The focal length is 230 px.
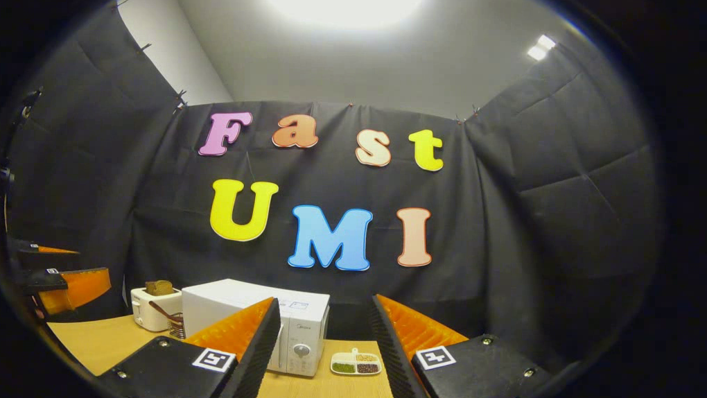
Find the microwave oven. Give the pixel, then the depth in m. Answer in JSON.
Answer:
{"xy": [305, 333], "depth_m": 0.425}

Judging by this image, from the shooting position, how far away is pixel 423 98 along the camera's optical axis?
2.330 meters

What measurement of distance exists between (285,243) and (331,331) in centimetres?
49.0

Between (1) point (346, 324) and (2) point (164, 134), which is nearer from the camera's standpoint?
(1) point (346, 324)

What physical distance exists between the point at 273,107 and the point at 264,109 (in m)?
0.057

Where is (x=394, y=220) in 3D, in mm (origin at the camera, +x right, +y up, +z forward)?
(188, -107, 984)

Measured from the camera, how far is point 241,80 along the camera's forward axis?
2.196 metres

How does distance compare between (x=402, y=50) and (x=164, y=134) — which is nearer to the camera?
(x=164, y=134)

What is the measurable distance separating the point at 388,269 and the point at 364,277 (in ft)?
0.359

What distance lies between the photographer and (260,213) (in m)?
0.923

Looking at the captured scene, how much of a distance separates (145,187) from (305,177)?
3.011 ft

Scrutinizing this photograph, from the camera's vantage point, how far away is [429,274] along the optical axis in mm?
901

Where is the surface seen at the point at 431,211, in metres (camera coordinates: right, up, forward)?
(0.374, -0.062, 1.012)

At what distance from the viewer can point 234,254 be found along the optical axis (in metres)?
0.850

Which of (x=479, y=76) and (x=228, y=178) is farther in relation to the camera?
(x=479, y=76)

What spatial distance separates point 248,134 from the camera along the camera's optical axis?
1.083 meters

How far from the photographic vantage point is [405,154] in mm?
1124

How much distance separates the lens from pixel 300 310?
489mm
